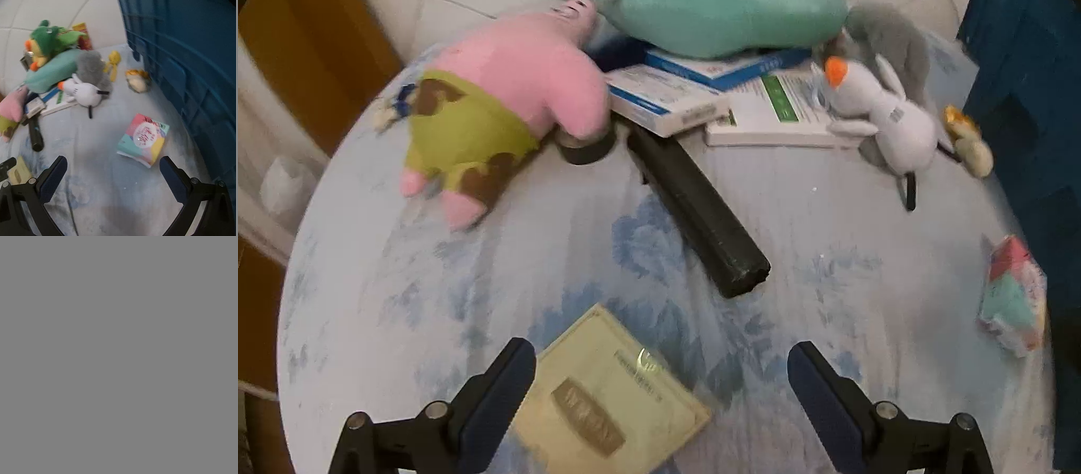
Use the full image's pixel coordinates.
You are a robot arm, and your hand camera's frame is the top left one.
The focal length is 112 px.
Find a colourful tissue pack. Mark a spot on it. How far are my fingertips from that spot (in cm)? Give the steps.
Where the fingertips would meet: pixel (114, 154), depth ~ 12.9 cm
Colourful tissue pack: pixel (143, 139), depth ~ 19.0 cm
Forward = object depth - fingertip depth = 19.0 - 12.9 = 6.1 cm
Right of the fingertips ~ 5.0 cm
Down from the fingertips ~ -1.0 cm
Distance = sqrt(forward**2 + right**2 + down**2) = sqrt(6.1**2 + 5.0**2 + (-1.0)**2) = 8.0 cm
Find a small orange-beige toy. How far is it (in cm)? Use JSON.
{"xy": [137, 79], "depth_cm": 29.2}
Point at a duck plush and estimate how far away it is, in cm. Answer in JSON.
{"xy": [46, 41], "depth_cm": 20.1}
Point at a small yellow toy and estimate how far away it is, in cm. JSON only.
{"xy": [112, 62], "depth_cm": 38.9}
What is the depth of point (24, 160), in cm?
25.8
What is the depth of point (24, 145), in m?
0.29
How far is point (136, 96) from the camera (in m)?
0.30
